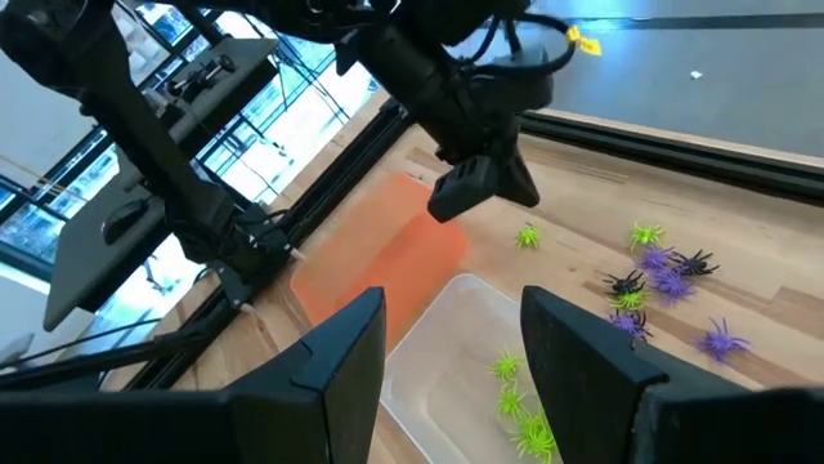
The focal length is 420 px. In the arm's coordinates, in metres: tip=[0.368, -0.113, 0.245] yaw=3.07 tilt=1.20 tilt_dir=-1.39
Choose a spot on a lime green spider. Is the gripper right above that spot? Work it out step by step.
Lime green spider: pixel (528, 240)
Where the gripper would land: below the image
Gap right in the image: about -0.033 m
Gap up in the image: about 0.227 m
Image right, in the arm's axes = (cos(yaw), sin(yaw)) = (cos(3.07), sin(3.07)) = (-0.997, 0.072)
Image up, in the arm's axes = (-sin(yaw), cos(yaw)) = (-0.072, -0.997)
Move = gap right * image right + gap up * image up = -0.033 * (-0.997, 0.072) + 0.227 * (-0.072, -0.997) = (0.017, -0.229) m
Goal = tip + move = (0.368, -0.113) + (0.017, -0.229) = (0.385, -0.342) m
Distance to move = sqrt(0.017^2 + (-0.229)^2) = 0.230 m
Lined up (within 0.02 m)? 0.230 >= 0.02, so no
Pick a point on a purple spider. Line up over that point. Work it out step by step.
Purple spider: pixel (674, 285)
Where the gripper would land: below the image
Gap right in the image: about 0.069 m
Gap up in the image: about 0.135 m
Image right, in the arm's axes = (cos(yaw), sin(yaw)) = (cos(3.07), sin(3.07)) = (-0.997, 0.072)
Image up, in the arm's axes = (-sin(yaw), cos(yaw)) = (-0.072, -0.997)
Move = gap right * image right + gap up * image up = 0.069 * (-0.997, 0.072) + 0.135 * (-0.072, -0.997) = (-0.079, -0.130) m
Goal = tip + move = (0.368, -0.113) + (-0.079, -0.130) = (0.289, -0.243) m
Distance to move = sqrt((-0.079)^2 + (-0.130)^2) = 0.152 m
Lined up before moving (within 0.02 m)? 0.152 >= 0.02, so no
